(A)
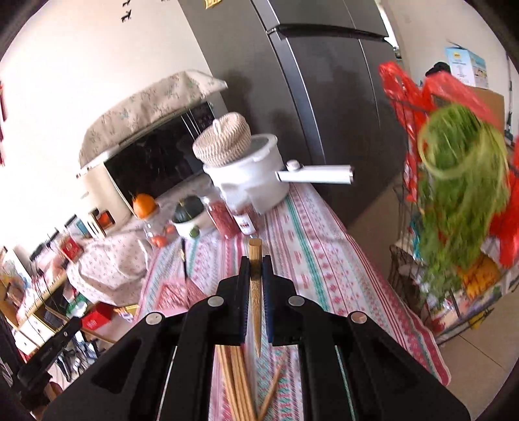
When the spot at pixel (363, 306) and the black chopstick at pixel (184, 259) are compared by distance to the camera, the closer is the spot at pixel (363, 306).
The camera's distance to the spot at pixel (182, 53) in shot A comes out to 74.0 cm.
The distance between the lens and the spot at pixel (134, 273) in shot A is 74.3 cm.
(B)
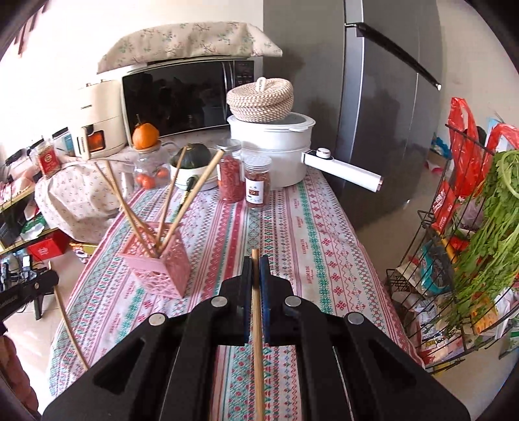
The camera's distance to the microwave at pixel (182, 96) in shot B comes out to 53.7 cm.
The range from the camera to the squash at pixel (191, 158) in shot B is 50.2 cm.
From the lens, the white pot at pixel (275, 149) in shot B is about 45.6 cm away.
